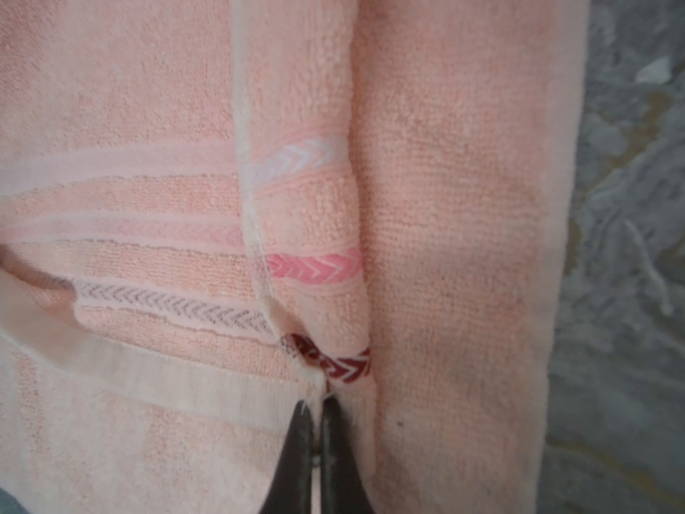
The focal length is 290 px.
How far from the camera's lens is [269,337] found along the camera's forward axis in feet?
0.325

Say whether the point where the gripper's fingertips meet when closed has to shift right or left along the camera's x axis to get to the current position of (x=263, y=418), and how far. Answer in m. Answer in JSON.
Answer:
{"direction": "left", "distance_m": 0.018}

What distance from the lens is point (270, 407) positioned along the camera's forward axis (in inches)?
3.96

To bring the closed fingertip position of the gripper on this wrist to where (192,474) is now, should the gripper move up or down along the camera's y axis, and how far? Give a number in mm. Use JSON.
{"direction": "down", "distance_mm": 30}

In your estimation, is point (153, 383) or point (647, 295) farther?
point (153, 383)

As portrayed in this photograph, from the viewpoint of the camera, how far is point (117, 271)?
109 mm

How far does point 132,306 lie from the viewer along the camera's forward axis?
0.108 meters

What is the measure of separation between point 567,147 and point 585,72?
0.018 meters

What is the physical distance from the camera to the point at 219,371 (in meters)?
0.104

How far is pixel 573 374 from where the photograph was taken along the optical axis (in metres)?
0.083

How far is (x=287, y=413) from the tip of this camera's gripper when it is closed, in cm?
1.0

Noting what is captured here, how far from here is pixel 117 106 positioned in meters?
0.103

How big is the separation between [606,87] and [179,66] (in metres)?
0.125

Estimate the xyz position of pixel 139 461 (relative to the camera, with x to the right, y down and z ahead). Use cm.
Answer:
(-8.4, 7.9, 11.2)

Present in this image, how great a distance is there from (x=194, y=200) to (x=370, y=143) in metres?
0.062

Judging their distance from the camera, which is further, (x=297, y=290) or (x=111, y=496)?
(x=111, y=496)

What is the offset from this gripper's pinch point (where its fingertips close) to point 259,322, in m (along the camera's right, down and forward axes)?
(-0.019, -0.027, 0.004)

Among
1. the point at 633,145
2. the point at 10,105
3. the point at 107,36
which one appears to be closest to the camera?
the point at 633,145

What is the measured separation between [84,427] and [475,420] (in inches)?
6.33

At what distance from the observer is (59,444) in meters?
0.127

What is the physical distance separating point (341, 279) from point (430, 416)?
0.048 meters

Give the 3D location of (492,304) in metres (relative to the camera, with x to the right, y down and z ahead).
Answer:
(0.041, 0.012, 0.085)

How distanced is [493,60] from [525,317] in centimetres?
6.5

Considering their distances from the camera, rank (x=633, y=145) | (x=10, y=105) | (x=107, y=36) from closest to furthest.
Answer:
(x=633, y=145) → (x=107, y=36) → (x=10, y=105)

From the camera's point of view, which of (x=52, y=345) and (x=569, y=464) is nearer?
(x=569, y=464)

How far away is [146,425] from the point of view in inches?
4.30

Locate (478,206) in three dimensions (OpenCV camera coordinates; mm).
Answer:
(36, -13, 82)
